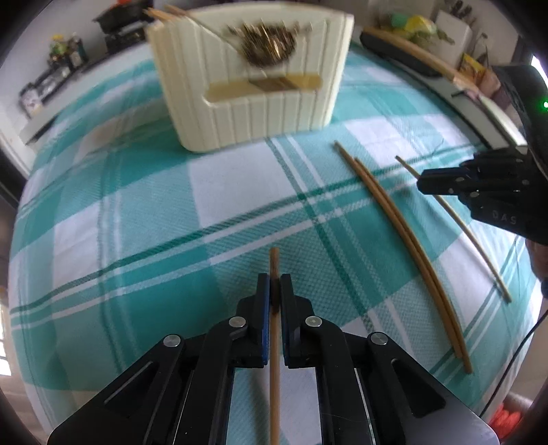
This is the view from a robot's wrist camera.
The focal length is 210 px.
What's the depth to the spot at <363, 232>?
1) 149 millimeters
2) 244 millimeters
1)
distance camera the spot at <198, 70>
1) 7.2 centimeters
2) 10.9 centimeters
2)
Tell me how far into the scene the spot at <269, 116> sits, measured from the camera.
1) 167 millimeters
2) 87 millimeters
1)
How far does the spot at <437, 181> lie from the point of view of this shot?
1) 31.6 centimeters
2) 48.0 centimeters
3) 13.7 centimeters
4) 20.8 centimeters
3)
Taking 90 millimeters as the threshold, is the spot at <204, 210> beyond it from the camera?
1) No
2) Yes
2)
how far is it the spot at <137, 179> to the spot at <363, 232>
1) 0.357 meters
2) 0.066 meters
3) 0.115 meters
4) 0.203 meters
4)
